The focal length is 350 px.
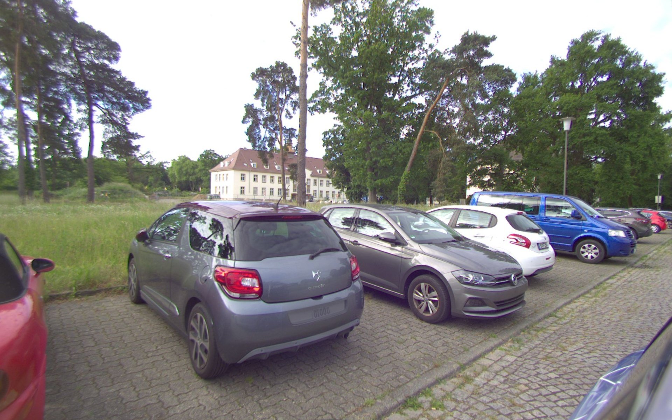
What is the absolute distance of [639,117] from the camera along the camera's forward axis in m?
46.3

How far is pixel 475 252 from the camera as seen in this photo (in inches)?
181

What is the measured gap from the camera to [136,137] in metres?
41.4

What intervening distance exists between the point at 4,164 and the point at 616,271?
104989mm

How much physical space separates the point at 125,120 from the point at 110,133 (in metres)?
2.18

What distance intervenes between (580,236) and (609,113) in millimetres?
54757

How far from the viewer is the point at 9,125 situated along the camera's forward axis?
40.8 metres

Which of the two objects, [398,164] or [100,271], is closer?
[100,271]

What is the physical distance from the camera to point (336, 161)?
7147 centimetres

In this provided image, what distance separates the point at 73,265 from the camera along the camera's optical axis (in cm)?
566

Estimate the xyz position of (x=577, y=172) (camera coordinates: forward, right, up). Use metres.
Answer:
(49.46, 35.06, 4.58)

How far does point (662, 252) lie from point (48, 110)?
169 ft

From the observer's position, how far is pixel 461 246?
4752mm

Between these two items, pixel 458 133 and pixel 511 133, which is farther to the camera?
pixel 511 133

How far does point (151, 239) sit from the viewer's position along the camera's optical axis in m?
4.29

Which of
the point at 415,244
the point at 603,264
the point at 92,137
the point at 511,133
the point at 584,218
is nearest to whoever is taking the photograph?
the point at 415,244

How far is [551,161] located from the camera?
46.7 metres

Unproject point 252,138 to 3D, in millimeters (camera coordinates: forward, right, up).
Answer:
(51478, -11752, 9590)

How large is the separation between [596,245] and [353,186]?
58.9m

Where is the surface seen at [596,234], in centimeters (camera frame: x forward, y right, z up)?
(990, 756, -78)

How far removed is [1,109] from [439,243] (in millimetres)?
52329

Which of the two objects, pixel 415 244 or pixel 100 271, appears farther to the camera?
pixel 100 271

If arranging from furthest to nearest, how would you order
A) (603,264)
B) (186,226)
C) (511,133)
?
(511,133), (603,264), (186,226)
